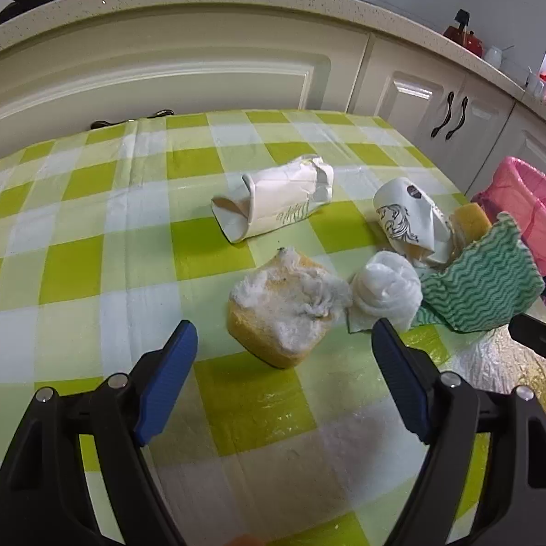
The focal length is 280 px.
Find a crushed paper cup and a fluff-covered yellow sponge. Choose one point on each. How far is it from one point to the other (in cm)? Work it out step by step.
Crushed paper cup: pixel (275, 205), depth ≈ 20.0 cm
Fluff-covered yellow sponge: pixel (287, 313), depth ≈ 14.9 cm
Gap in the image plane ≈ 6.6 cm
Depth gap = 20.0 - 14.9 = 5.1 cm
Total distance = sqrt(gap in the image plane^2 + depth gap^2) = sqrt(6.6^2 + 5.1^2) = 8.3 cm
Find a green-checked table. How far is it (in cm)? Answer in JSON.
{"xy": [58, 271], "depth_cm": 16.4}
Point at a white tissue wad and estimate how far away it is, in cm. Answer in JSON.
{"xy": [388, 292], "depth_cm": 15.5}
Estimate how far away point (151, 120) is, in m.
0.33
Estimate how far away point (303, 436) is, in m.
0.13
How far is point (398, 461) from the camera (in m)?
0.12
